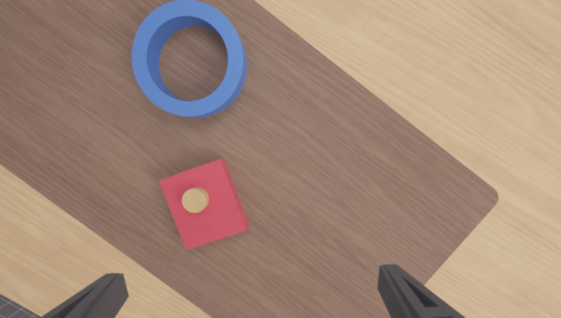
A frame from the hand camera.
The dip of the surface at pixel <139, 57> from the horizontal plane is 0 degrees.
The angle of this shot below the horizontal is 84 degrees.
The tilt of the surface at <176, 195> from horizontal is 0 degrees.
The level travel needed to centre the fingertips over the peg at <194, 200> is 8 centimeters.
